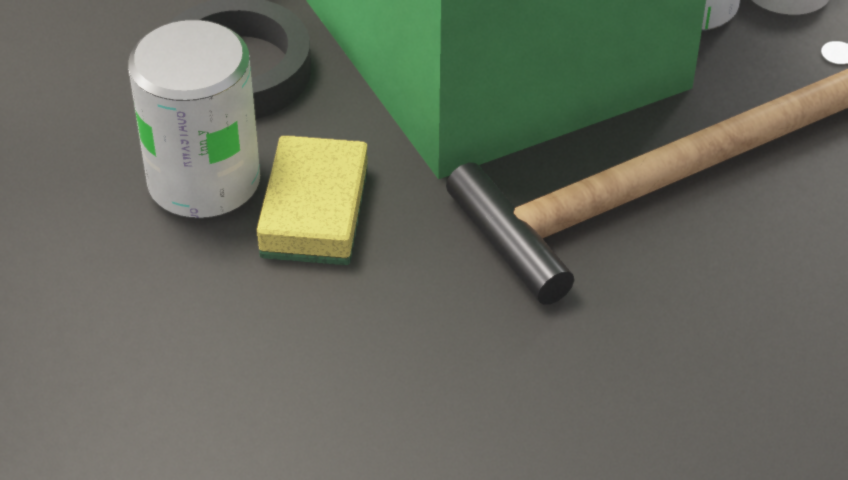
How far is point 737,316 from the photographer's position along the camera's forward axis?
104.4 cm

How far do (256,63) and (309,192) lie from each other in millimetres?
164

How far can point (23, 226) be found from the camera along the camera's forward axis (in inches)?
43.09

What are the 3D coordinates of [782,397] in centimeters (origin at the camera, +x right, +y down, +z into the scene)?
(21.1, 9.3, 100.1)

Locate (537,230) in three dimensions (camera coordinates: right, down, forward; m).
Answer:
(0.071, -0.006, 1.070)

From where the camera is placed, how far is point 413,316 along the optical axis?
1.043m

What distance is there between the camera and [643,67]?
45.21 inches

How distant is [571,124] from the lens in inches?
45.39

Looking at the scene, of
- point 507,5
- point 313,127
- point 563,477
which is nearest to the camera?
point 563,477

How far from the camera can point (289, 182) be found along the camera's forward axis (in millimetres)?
1087

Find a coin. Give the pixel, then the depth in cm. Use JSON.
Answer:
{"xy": [835, 53], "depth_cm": 121.2}

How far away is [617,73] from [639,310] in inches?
7.10

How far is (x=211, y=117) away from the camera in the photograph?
103.5 cm

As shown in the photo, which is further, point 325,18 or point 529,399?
point 325,18

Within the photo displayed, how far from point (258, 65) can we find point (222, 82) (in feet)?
0.590

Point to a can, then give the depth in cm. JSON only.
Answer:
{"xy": [195, 118], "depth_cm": 103.2}

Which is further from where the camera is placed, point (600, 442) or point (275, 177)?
point (275, 177)

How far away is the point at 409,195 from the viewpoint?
111.5 centimetres

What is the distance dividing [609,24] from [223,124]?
259 mm
